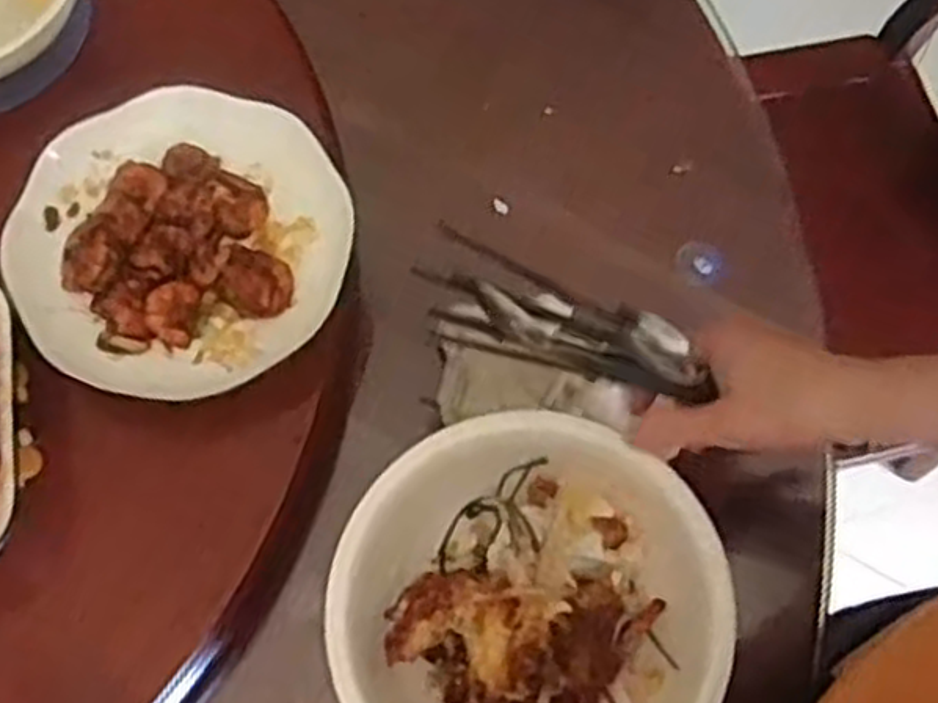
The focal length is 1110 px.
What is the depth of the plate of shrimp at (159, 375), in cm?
63.2
